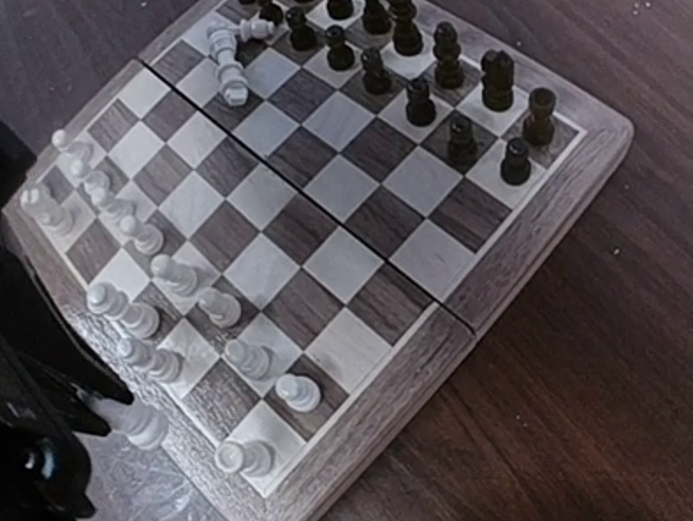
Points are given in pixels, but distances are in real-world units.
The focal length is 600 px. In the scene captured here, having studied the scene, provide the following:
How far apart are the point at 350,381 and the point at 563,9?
274 mm

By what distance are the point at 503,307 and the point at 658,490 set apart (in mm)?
119

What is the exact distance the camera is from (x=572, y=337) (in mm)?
279

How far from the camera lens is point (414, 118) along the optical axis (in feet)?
1.02

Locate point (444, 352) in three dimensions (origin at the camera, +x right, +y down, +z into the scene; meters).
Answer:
(0.044, 0.042, 0.264)

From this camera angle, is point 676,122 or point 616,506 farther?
point 676,122

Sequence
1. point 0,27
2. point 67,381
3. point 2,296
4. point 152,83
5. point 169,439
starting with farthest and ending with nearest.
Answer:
point 0,27, point 152,83, point 169,439, point 67,381, point 2,296

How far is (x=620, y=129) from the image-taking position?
0.29 meters

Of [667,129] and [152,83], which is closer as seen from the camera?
[667,129]

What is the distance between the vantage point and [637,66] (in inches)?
12.84

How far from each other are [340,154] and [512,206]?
9.5cm

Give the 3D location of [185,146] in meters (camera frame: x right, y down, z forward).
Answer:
(-0.095, -0.065, 0.338)

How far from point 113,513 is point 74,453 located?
242 millimetres

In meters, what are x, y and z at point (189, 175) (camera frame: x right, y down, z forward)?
(-0.090, -0.048, 0.330)

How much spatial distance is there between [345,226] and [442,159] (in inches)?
2.37

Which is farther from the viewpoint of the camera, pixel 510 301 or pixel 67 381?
pixel 510 301

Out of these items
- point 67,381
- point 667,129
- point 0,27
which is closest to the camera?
point 67,381

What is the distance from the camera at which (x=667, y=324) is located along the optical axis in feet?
0.88

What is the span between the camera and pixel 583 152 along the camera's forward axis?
0.29 meters

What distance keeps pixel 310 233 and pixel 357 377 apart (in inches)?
3.04

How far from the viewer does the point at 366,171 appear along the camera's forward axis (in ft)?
1.00

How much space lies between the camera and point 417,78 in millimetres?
299

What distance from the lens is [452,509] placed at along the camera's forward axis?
0.859 feet
